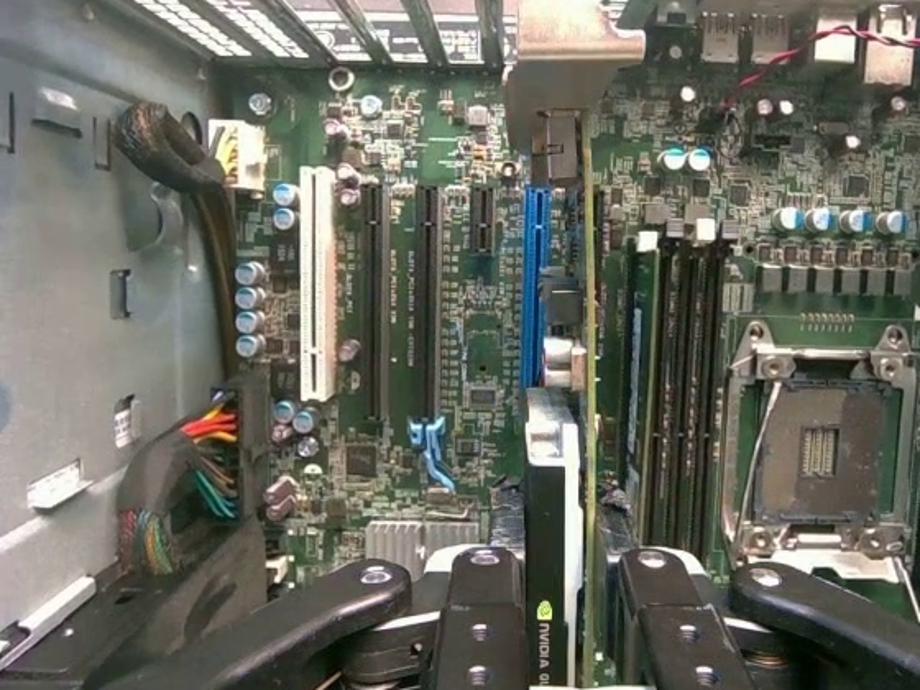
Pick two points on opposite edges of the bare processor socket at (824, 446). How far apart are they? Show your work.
Actual span ≈ 7.8 cm
Endpoints: (724, 441), (914, 451)
Span in the image = sqrt((914 - 724)^2 + (451 - 441)^2) = 190 px
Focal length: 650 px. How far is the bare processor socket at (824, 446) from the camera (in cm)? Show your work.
Depth = focal length * actual span / span in the image = 650 * 7.8 / 190 = 26.7 cm
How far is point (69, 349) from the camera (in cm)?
16.8
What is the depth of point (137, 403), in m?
0.198
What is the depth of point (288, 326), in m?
0.249
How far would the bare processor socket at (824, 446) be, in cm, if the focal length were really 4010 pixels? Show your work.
Depth = focal length * actual span / span in the image = 4010 * 7.8 / 190 = 164.6 cm
